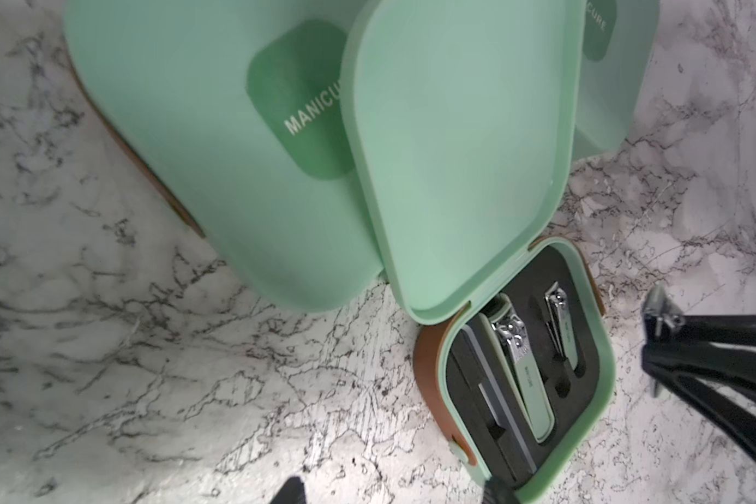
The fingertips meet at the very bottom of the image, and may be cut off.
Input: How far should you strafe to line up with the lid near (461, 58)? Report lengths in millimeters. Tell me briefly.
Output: I'd say 22 millimeters to the right.
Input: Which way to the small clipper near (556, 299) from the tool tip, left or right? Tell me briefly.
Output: Looks like right.
